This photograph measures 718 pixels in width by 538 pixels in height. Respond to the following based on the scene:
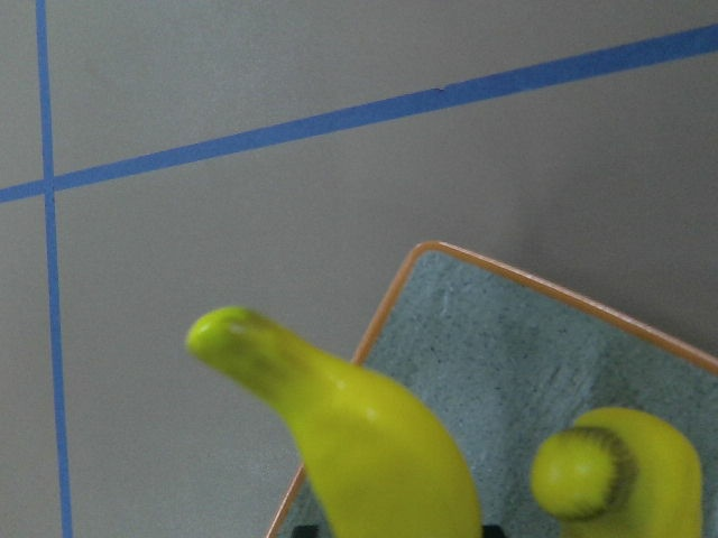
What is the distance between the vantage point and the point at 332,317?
0.261 metres

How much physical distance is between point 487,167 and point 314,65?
104 millimetres

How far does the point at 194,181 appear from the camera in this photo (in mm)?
297

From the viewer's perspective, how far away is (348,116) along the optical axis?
0.838 ft

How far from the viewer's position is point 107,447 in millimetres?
330

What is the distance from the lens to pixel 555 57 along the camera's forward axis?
0.705 feet

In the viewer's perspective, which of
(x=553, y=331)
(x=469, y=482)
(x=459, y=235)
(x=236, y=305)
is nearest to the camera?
(x=469, y=482)

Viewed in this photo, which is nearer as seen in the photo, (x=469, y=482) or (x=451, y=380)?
(x=469, y=482)

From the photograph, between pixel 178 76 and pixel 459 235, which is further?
pixel 178 76

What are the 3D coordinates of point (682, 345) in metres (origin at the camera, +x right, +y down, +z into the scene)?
(0.091, 0.021, 0.147)

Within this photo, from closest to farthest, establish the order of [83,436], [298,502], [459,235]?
[298,502], [459,235], [83,436]

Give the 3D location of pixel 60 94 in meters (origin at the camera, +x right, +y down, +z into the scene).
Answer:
(-0.199, -0.117, 0.345)

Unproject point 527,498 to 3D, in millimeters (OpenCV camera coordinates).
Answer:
(60, 81, 185)

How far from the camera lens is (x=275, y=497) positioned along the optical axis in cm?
27.6

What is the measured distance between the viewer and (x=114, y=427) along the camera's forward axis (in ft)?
1.073

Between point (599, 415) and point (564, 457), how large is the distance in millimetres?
38

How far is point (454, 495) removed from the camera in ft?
0.424

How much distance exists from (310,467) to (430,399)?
0.063m

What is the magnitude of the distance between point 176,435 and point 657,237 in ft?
0.882

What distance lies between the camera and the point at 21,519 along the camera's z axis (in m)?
0.368

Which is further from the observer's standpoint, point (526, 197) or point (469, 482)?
point (526, 197)

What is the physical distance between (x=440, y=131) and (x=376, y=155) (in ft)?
0.106

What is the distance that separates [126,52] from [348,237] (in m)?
0.191
